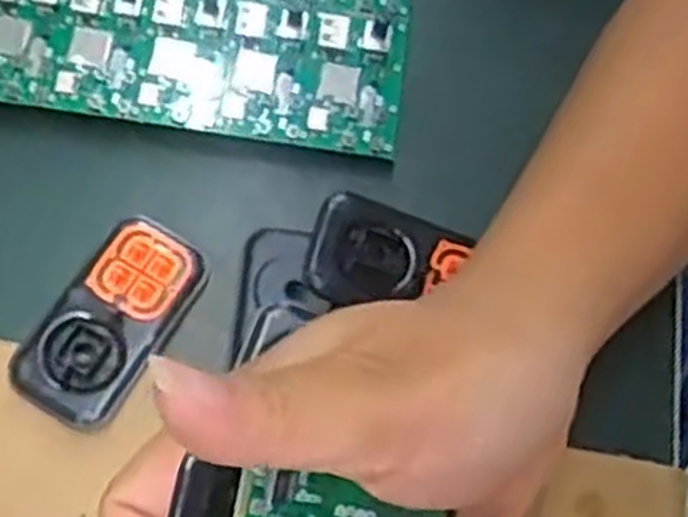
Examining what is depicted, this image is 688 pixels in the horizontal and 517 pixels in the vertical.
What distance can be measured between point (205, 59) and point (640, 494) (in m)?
0.210

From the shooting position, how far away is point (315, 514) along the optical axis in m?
0.250

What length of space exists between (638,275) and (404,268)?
82 mm

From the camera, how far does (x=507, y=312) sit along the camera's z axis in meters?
0.273

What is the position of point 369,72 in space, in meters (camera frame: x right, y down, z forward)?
(0.009, -0.069, 0.387)

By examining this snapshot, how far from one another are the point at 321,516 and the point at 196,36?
0.646 ft

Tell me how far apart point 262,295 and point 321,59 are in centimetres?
9.4

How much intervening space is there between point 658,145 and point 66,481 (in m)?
0.218

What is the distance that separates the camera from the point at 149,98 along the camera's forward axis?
372 millimetres

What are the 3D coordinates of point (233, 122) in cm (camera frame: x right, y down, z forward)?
(-4.0, -4.9, 37.5)

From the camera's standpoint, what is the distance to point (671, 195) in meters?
0.336

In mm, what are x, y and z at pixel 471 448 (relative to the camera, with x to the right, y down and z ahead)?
(28, 43, 245)

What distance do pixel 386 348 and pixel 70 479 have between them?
14.1 cm

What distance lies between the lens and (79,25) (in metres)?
0.376

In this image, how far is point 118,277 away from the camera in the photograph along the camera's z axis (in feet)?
1.177

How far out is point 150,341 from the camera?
354 mm

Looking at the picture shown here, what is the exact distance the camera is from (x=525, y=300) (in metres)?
0.280

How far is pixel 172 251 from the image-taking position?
14.45 inches
